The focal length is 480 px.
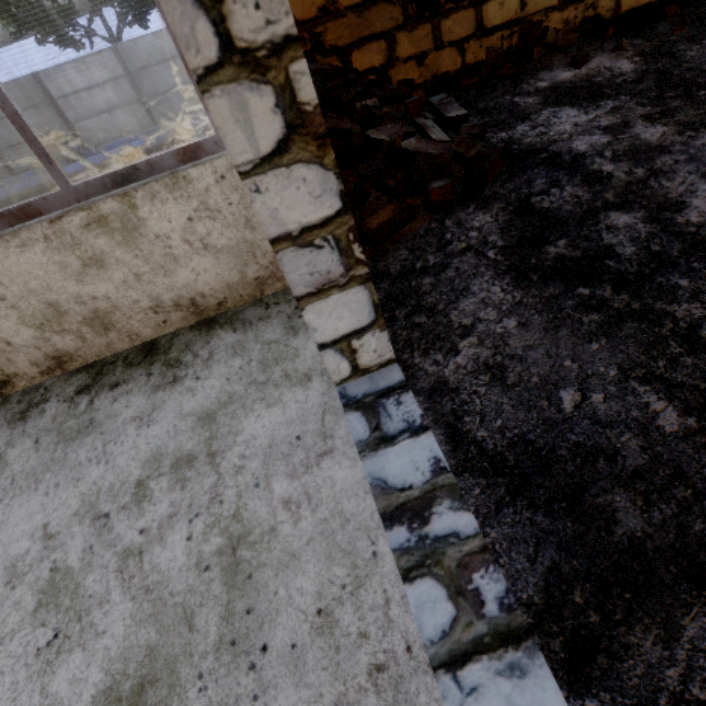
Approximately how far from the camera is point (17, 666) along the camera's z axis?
1723mm

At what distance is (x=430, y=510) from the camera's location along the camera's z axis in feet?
5.49

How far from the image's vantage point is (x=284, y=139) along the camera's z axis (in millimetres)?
1467

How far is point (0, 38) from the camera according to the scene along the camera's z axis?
6669 centimetres

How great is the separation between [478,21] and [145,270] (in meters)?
3.88

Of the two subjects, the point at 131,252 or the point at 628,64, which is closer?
the point at 131,252

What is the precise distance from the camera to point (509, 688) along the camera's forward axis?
49.9 inches

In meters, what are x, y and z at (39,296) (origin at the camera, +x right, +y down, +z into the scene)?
(-1.57, -0.29, 2.55)

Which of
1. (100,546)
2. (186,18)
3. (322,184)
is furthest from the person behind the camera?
(100,546)

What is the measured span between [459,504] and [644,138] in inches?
108

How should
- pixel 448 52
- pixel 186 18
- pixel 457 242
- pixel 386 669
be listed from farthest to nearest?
pixel 448 52 > pixel 457 242 > pixel 386 669 > pixel 186 18

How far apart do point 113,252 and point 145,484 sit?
1.17 metres

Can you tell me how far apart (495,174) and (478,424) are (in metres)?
1.97

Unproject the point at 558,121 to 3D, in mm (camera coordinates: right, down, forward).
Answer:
(1498, -1679, 3415)

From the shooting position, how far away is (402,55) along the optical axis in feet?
14.5

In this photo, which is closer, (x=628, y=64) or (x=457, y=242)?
(x=457, y=242)

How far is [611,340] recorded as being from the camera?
1.96m

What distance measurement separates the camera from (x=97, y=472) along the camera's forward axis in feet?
7.38

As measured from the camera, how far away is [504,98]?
12.9ft

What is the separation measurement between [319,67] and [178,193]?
208 centimetres

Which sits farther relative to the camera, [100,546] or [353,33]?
[353,33]

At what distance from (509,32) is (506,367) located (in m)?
4.06

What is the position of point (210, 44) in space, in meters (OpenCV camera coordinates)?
(-0.36, -0.80, 1.28)
